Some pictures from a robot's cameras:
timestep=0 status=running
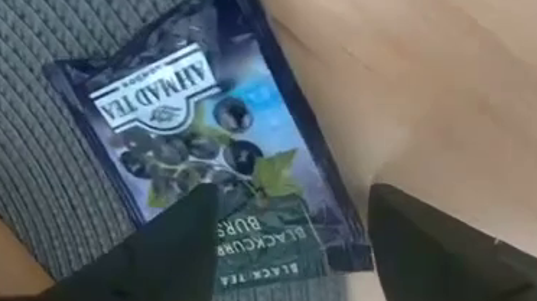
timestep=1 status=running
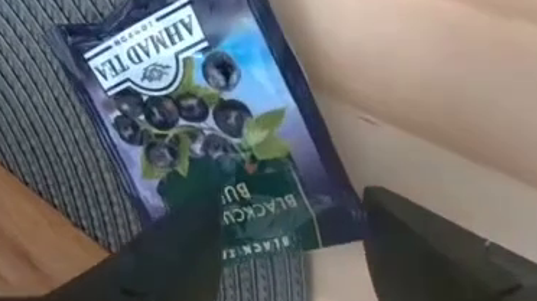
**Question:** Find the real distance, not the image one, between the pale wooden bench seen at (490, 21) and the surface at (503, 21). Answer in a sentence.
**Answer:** The distance separating the pale wooden bench seen at (490, 21) and the surface at (503, 21) is roughly 0.2 centimeters.

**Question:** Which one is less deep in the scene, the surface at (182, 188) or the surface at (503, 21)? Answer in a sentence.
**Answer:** In this photo, of the surface at (182, 188) and the surface at (503, 21), the one closer to the camera is the surface at (503, 21).

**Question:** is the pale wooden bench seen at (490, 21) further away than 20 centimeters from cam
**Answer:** no

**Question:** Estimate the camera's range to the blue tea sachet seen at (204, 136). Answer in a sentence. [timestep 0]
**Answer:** The depth at the blue tea sachet seen at (204, 136) is 10.9 centimeters.

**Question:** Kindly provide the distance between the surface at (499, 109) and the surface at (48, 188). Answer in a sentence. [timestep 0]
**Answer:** A string stretched from the surface at (499, 109) to the surface at (48, 188) would measure 12.9 centimeters.

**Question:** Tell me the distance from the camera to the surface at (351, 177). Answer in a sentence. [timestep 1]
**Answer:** The camera is separated from the surface at (351, 177) by 11.1 centimeters.

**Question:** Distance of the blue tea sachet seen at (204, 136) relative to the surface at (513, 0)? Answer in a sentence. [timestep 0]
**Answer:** In the real scene, the surface at (513, 0) and the blue tea sachet seen at (204, 136) are separated by 6.9 centimeters, point to point.

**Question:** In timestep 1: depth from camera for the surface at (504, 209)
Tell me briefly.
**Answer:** The depth of the surface at (504, 209) is 9.9 centimeters.

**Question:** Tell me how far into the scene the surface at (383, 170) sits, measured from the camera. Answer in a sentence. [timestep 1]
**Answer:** The distance from the camera to the surface at (383, 170) is 10.7 centimeters.

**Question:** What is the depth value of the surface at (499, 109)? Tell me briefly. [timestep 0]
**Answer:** The depth at the surface at (499, 109) is 9.6 centimeters.

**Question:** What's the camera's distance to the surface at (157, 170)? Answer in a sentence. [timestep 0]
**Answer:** The z-distance from the camera to the surface at (157, 170) is 11.7 centimeters.

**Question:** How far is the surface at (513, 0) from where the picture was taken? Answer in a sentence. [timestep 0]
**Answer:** Along the camera's viewing axis, the surface at (513, 0) is 8.8 centimeters out.

